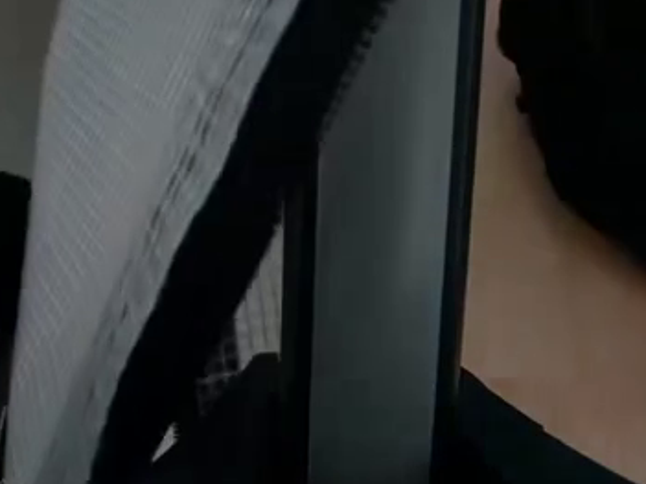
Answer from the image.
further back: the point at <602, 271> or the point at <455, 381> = point at <602, 271>
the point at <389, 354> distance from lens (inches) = 2.7
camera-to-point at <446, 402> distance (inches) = 2.8
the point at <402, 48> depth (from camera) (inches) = 2.6
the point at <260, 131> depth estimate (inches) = 2.7
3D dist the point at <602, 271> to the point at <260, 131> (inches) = 12.4
